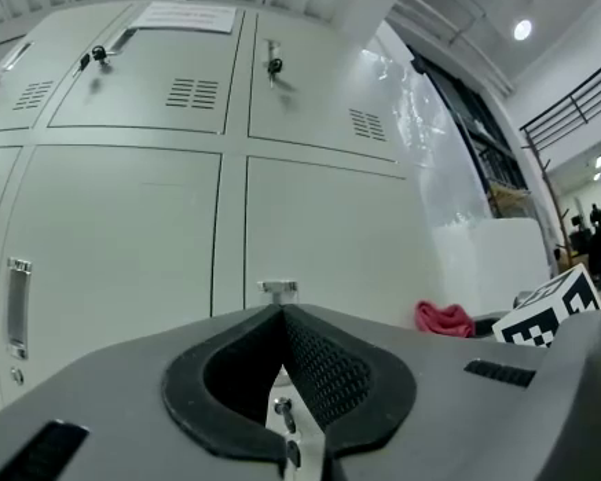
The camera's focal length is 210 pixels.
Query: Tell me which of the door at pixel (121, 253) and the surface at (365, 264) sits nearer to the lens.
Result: door at pixel (121, 253)
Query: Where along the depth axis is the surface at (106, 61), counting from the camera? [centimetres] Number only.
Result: 16.9
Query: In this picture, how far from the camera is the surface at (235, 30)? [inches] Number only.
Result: 10.8
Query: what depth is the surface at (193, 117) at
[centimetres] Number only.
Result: 21.5
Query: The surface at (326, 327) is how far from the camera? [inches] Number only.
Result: 3.6
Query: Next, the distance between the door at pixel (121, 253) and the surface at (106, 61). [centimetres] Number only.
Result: 32.7
